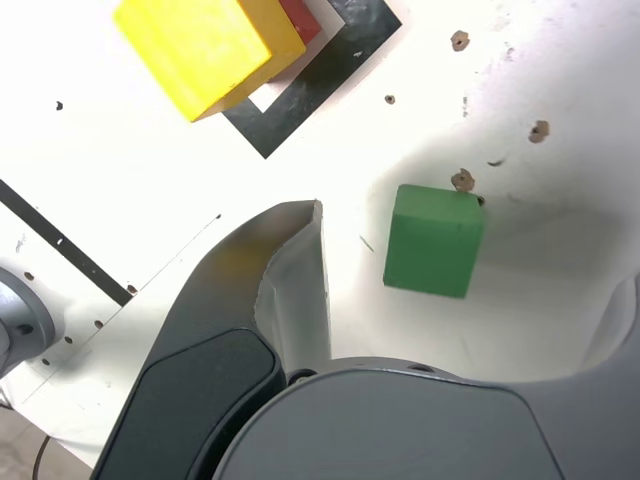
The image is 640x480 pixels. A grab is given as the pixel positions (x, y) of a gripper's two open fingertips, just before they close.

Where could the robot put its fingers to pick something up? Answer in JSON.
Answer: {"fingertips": [[372, 222], [491, 238]]}

